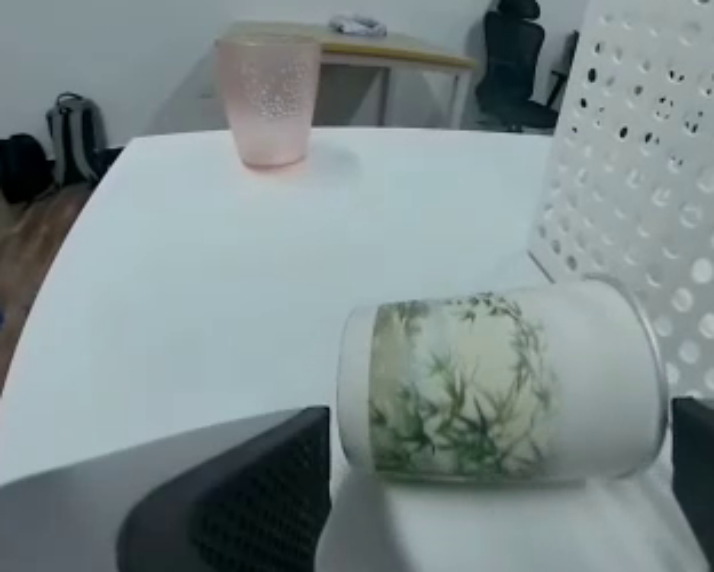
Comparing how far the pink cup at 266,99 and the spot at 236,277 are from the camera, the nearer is the spot at 236,277.
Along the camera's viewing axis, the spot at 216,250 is 21.7 centimetres out.
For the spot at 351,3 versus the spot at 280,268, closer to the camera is the spot at 280,268.
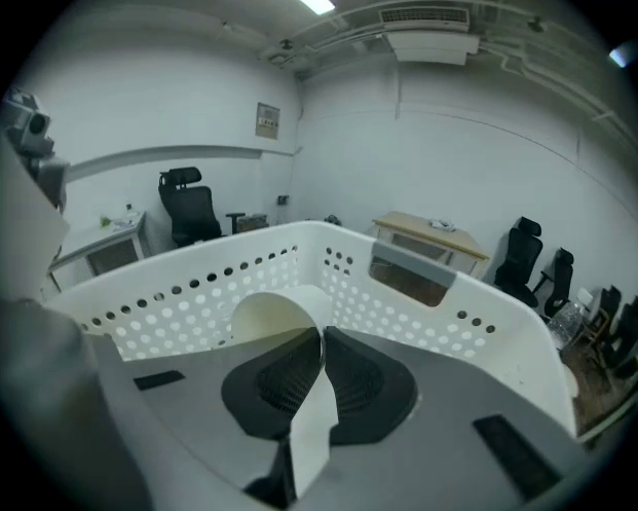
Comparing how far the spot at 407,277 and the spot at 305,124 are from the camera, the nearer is the spot at 407,277.
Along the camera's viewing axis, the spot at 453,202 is 150.1 centimetres out.
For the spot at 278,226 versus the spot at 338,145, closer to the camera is the spot at 278,226.
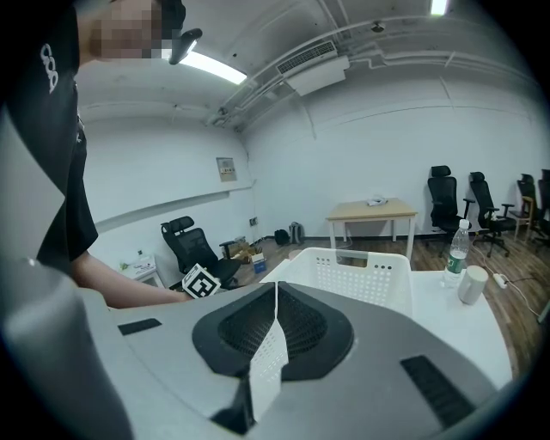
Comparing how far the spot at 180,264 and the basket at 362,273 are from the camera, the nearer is the basket at 362,273.
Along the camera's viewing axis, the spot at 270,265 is 215.6 centimetres out.
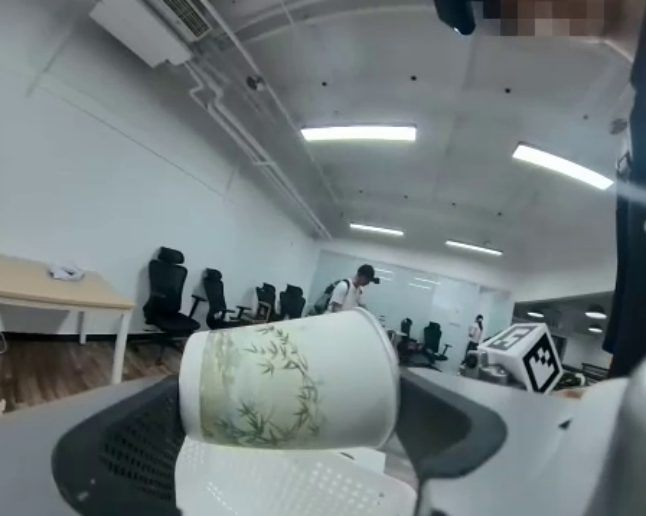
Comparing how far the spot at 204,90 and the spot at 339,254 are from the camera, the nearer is the spot at 204,90.
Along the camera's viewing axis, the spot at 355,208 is 595.5 centimetres out.
